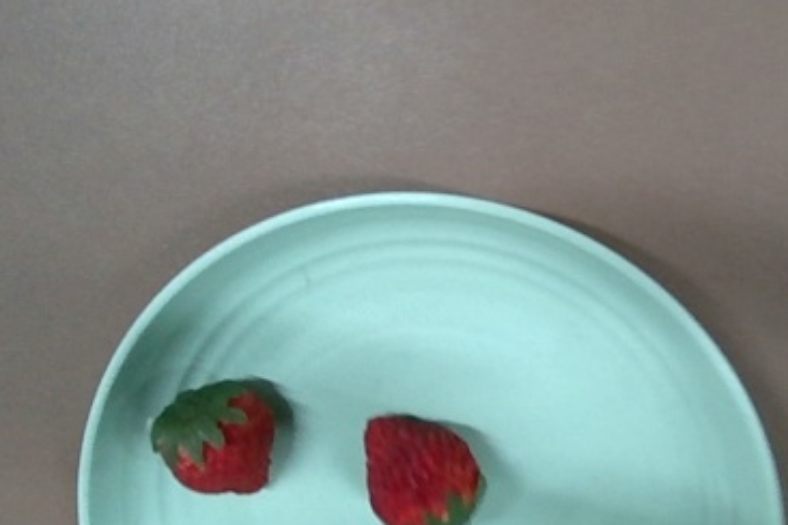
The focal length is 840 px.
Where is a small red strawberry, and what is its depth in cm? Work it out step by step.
Pixel: (425, 483)
Edge pixels: (367, 478), (481, 478)
Size in pixels = 481 - 367 = 114 px
Physical size ≈ 3.2 cm
Depth = focal length · physical size / size in pixels = 840 · 3.2 / 114 = 23.6 cm
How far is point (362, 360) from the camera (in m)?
0.245
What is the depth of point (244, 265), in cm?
22.5
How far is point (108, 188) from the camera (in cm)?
24.2
